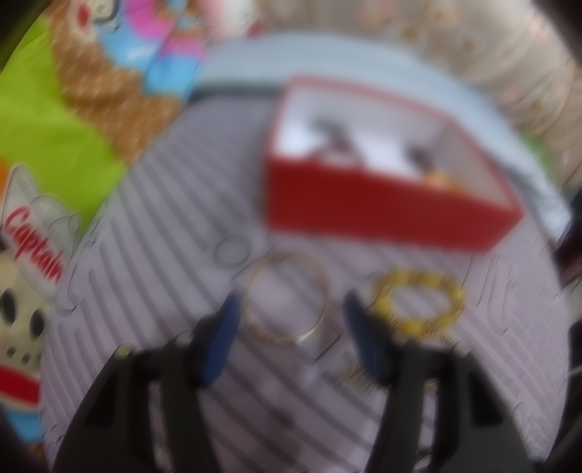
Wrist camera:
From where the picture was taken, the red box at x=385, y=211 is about 5.4 in away.
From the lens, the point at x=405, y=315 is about 5.3 in away.
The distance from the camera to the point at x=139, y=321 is 4.6 in.
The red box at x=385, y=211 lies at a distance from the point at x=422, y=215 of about 1.1 in.
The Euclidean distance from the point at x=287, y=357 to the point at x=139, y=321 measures 3.9 in.
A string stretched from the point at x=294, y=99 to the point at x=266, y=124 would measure 1.9 in.
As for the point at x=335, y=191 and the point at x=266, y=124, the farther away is the point at x=266, y=124.
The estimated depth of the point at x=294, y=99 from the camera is 9.4 in.
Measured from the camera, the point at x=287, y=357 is 4.6 in away.
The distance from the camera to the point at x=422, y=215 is 5.3 in.
